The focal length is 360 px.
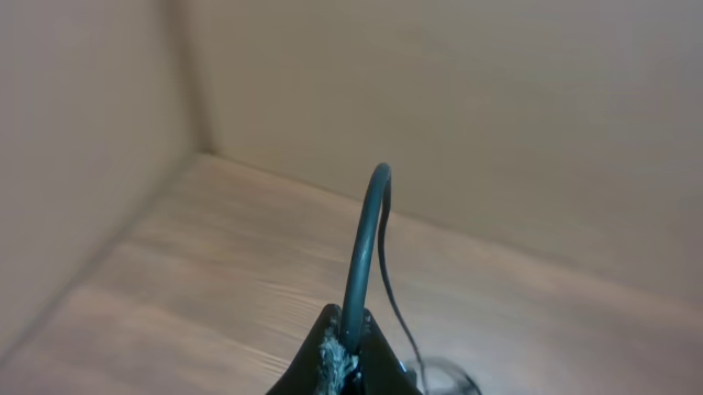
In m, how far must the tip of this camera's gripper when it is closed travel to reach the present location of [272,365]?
0.547

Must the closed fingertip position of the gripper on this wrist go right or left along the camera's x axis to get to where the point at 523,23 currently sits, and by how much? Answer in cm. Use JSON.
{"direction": "right", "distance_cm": 23.5}

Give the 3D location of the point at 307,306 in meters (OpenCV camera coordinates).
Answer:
(-0.082, 0.195, 0.642)

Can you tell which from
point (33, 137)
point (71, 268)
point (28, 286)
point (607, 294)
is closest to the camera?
point (33, 137)

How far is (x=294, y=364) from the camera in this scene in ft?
0.206

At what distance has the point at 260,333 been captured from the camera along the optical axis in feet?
1.981

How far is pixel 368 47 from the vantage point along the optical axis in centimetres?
57.6

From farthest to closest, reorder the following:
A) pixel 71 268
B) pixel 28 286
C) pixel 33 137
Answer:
pixel 71 268
pixel 28 286
pixel 33 137

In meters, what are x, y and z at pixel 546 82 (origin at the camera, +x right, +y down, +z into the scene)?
(0.289, -0.172, 0.529)

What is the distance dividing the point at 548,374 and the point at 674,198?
1.195 feet

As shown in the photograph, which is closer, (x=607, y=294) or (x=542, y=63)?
(x=542, y=63)

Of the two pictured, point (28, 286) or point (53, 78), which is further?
point (28, 286)

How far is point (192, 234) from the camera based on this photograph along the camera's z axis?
0.720 meters

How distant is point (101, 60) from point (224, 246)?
14.82 inches

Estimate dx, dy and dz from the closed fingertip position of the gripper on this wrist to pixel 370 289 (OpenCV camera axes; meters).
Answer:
(0.035, 0.139, 0.582)

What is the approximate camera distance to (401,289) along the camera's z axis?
0.683 m

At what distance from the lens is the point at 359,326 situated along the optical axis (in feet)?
0.258

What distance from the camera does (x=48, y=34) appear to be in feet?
1.572

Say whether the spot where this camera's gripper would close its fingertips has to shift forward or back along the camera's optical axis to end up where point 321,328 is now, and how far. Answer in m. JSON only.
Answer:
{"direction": "back", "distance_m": 0.018}

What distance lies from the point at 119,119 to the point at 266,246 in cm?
35.1

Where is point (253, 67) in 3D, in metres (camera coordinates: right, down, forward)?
(-0.187, -0.246, 0.669)

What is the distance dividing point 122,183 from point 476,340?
2.352ft

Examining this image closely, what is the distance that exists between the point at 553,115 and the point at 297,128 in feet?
1.535

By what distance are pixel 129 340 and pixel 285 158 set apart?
1.481 feet

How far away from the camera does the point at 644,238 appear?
0.663 meters

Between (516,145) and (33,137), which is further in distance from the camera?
(516,145)

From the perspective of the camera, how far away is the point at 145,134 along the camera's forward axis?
70.1cm
